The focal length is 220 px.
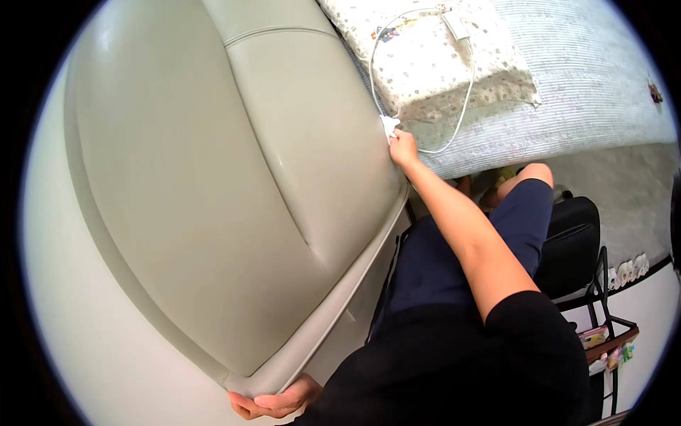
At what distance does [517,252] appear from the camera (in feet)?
1.174

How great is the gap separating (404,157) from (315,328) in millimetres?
356

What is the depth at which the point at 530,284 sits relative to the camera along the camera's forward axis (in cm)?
20.1

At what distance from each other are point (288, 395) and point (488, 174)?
1.111m

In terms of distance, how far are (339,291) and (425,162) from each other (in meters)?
0.435

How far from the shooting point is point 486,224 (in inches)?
11.71

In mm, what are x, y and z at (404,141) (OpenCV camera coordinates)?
(105, -172, 444)

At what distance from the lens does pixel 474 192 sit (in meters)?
0.999

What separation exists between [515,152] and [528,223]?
0.230 metres

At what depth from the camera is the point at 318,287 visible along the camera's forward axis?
313 millimetres

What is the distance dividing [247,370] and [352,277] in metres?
0.232

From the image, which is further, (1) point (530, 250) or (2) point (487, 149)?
(2) point (487, 149)

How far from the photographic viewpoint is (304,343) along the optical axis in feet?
0.870

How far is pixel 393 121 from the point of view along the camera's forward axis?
469mm

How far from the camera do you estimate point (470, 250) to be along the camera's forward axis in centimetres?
29.4

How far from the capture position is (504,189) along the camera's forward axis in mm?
533

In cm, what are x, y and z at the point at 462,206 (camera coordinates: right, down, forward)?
(17.4, -2.4, 32.6)

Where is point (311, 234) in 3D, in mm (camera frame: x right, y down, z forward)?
(-63, 19, 305)

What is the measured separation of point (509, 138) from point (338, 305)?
572mm
